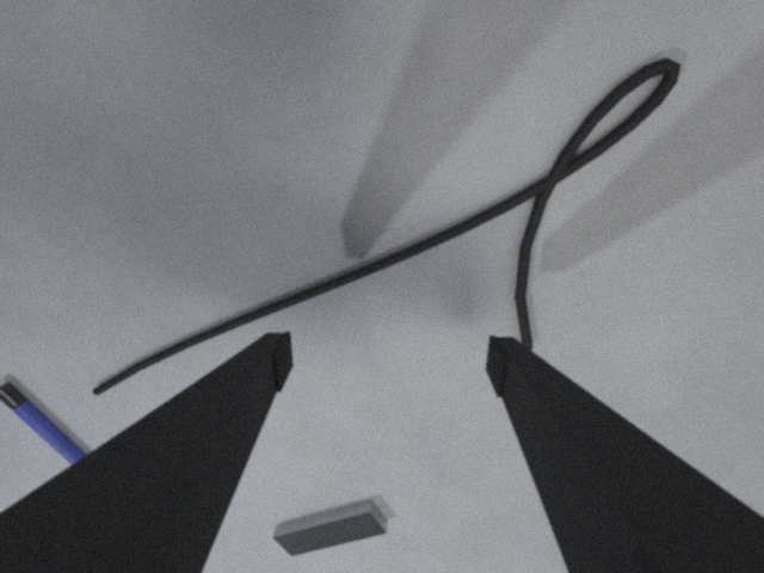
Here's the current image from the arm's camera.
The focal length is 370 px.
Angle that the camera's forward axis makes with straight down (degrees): 26
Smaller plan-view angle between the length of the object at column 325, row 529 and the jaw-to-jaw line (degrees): 28
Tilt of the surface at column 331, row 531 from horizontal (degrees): 0
